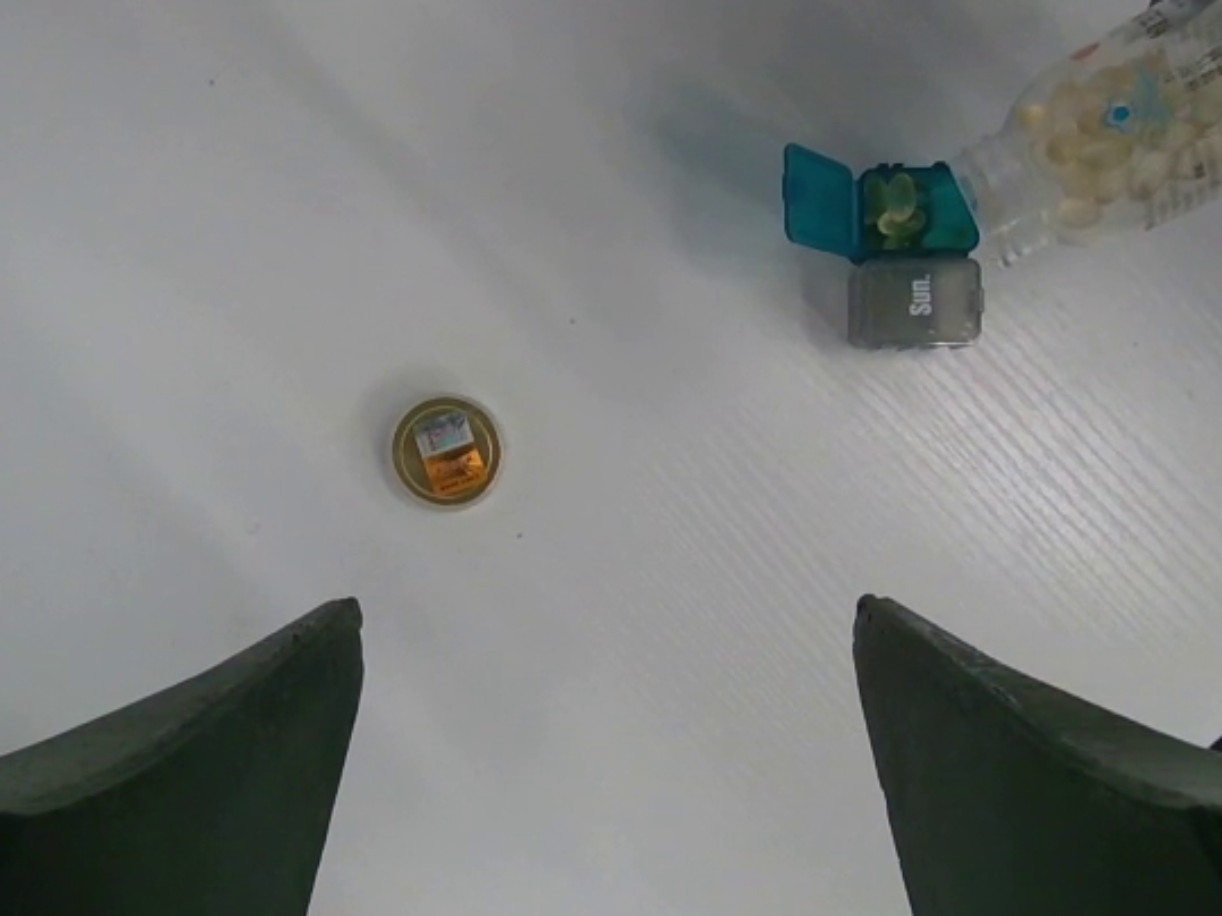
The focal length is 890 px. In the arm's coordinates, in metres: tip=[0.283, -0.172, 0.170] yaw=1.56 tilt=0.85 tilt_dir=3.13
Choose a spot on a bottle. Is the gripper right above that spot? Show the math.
Bottle: at (1173, 109)
Spot straight below the gripper: (616, 548)
Gap right in the image ≈ 0.135 m
Gap up in the image ≈ 0.111 m
Image right, in the arm's axes = (cos(yaw), sin(yaw)) = (cos(1.56), sin(1.56)) = (0.011, 1.000)
Image up, in the arm's axes = (-sin(yaw), cos(yaw)) = (-1.000, 0.011)
Move = gap right × image right + gap up × image up = 0.135 × (0.011, 1.000) + 0.111 × (-1.000, 0.011) = (-0.110, 0.136) m
New position = tip + move = (0.283, -0.172) + (-0.110, 0.136) = (0.173, -0.036) m
Distance to move = √((-0.110)² + 0.136²) = 0.175 m
Lined up (within 0.02 m)? 0.175 ≥ 0.02, so no
